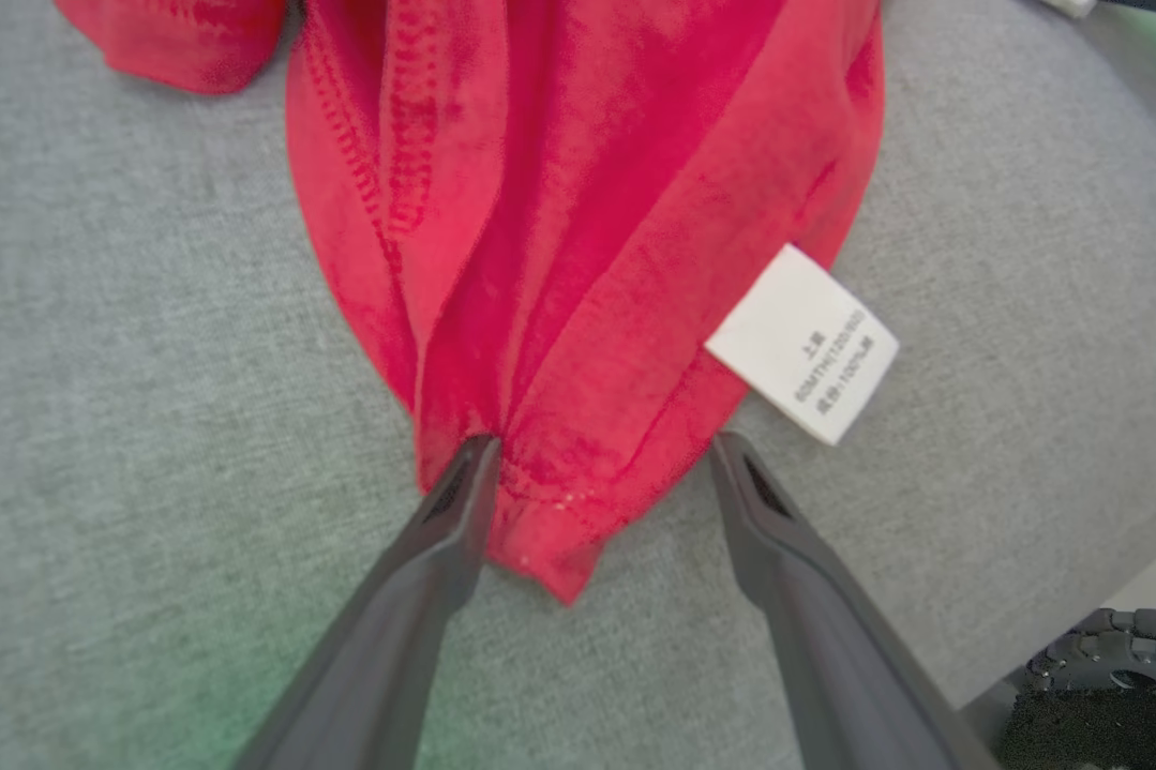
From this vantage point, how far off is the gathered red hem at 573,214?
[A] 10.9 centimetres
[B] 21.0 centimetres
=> [A]
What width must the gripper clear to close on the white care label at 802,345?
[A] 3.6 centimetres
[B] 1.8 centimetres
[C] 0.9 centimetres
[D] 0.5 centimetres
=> [A]
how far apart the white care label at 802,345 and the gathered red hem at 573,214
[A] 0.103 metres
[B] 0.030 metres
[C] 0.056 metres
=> [C]
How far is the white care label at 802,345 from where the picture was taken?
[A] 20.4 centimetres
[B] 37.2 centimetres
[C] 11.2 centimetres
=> [C]
